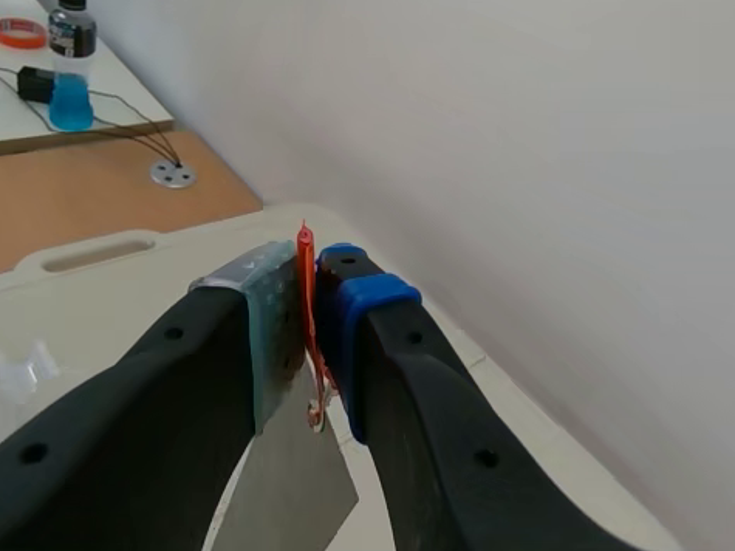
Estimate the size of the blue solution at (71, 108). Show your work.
Physical size: about 9.2 cm
Edges: (71, 75), (71, 130)
Apparent size = 130 - 75 = 55 px
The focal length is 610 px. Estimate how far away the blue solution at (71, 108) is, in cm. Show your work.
Depth = focal length * physical size / apparent size = 610 * 9.2 / 55 = 102.0 cm
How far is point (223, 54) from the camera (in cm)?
101.0
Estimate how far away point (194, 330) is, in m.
0.089
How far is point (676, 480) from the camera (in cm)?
64.5
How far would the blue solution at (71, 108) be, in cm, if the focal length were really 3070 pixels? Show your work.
Depth = focal length * physical size / apparent size = 3070 * 9.2 / 55 = 513.5 cm
